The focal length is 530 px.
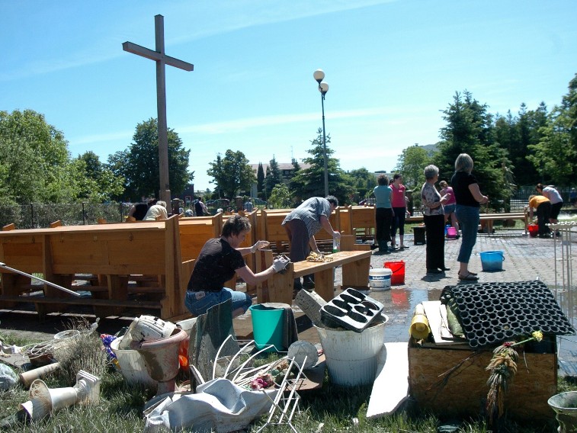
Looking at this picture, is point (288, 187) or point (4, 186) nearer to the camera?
point (4, 186)

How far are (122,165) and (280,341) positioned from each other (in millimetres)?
58053

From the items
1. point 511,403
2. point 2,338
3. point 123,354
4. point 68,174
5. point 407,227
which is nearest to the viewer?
point 511,403

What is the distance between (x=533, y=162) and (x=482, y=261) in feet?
188

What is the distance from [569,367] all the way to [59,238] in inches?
245

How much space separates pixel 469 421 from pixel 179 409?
1825mm

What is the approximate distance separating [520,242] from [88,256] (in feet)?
36.1

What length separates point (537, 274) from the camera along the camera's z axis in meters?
8.44

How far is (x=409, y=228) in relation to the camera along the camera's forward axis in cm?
2169

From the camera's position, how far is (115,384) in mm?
4393

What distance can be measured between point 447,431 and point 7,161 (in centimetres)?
2913

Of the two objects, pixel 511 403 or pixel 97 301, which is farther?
pixel 97 301

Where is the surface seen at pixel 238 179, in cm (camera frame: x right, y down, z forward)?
(-726, -541, 7771)

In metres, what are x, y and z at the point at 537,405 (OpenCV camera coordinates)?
(1.52, 1.16, 3.30)

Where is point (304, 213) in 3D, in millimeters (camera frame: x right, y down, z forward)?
(229, -49, 7673)

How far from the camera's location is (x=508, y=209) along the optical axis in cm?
2845

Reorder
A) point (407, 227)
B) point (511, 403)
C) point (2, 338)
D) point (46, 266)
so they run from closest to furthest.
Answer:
point (511, 403) → point (2, 338) → point (46, 266) → point (407, 227)

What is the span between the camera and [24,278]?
8.48 metres

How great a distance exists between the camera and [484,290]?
376cm

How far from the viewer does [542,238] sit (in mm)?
14990

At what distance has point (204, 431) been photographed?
336cm

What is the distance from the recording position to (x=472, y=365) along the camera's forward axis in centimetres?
341
